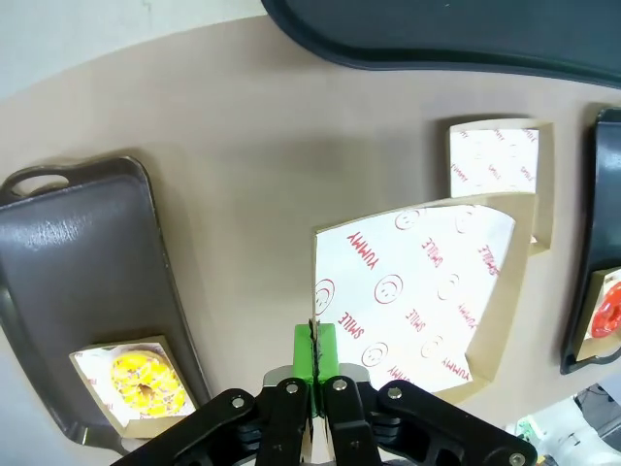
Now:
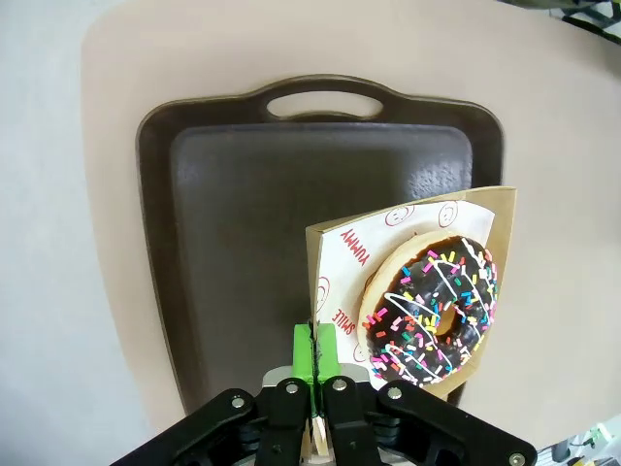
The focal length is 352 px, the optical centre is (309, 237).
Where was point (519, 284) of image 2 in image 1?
[245, 299]
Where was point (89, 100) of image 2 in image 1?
out of view
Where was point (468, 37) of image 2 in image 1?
[130, 86]
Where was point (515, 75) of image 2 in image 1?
[180, 102]
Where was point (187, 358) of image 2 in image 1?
[31, 360]
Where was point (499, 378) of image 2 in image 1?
hidden
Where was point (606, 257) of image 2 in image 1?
hidden
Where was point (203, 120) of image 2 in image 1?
out of view
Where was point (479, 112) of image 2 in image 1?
[125, 158]
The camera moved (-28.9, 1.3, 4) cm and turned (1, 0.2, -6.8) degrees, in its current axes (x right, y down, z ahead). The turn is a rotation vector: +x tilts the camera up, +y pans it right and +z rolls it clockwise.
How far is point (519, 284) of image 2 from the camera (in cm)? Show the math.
Match in image 1: (245, 299)
Lens distortion: too large to triangulate
Depth ≈ 31.3 cm
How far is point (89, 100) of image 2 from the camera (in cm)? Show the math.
Match in image 1: out of view, so can't triangulate
Depth ≈ 24.8 cm
